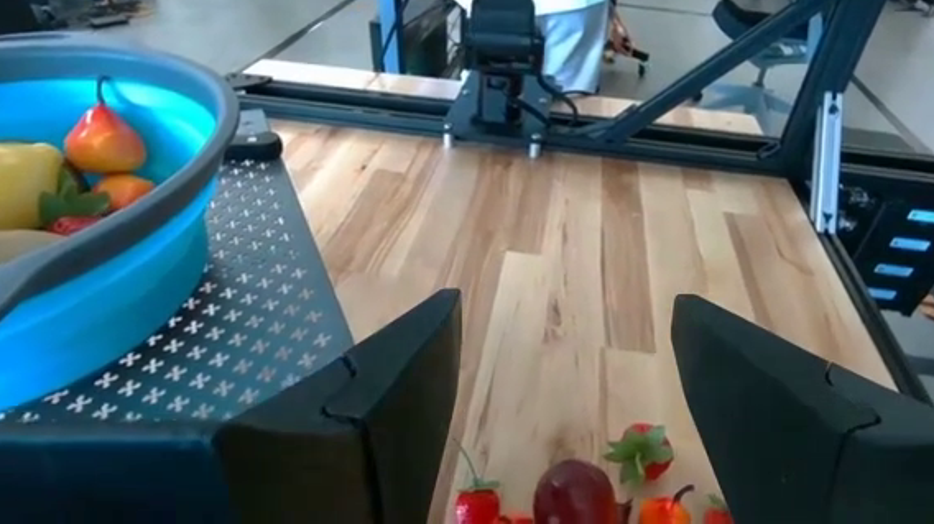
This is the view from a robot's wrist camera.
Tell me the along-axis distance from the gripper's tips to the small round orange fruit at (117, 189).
0.15 m
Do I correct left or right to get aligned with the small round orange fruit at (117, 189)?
left
